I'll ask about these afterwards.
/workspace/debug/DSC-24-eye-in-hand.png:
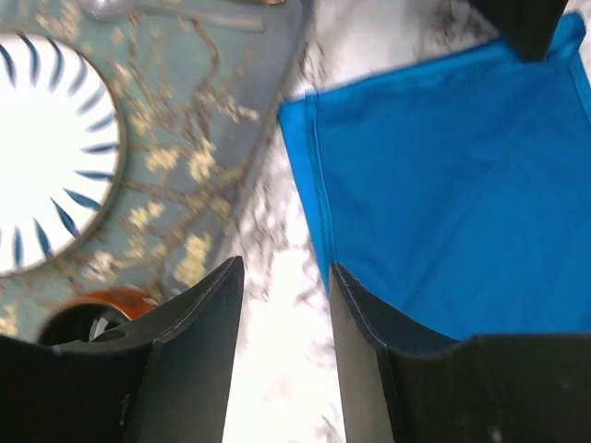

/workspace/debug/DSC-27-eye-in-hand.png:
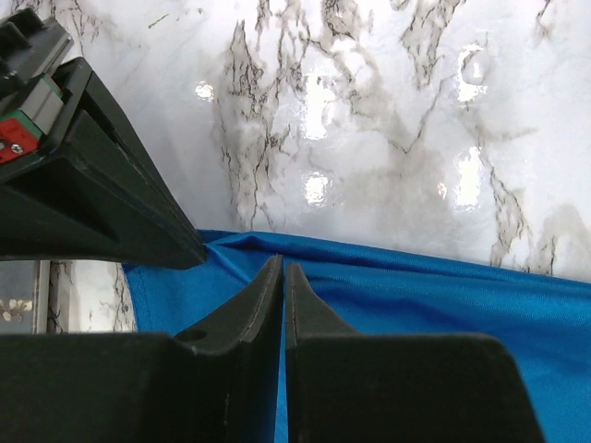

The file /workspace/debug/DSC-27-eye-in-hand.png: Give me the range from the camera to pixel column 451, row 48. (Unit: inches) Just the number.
6.8

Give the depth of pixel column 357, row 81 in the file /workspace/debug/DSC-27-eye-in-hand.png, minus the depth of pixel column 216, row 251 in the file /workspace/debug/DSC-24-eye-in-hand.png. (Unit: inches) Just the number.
-4.3

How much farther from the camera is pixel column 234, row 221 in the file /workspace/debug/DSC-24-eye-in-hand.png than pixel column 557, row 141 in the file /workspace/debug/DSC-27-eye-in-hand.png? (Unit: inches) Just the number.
5.1

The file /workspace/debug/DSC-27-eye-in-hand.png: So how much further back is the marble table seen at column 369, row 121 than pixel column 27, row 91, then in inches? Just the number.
3.6

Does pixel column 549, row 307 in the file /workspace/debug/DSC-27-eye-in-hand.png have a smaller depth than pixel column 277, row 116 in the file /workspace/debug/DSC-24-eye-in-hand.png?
yes

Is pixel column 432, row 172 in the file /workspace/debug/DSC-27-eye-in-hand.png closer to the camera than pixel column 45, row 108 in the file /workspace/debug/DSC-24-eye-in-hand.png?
yes

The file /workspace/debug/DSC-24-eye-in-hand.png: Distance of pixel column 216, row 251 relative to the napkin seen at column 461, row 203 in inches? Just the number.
7.7

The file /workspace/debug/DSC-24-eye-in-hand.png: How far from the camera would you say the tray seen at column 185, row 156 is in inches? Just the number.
11.6

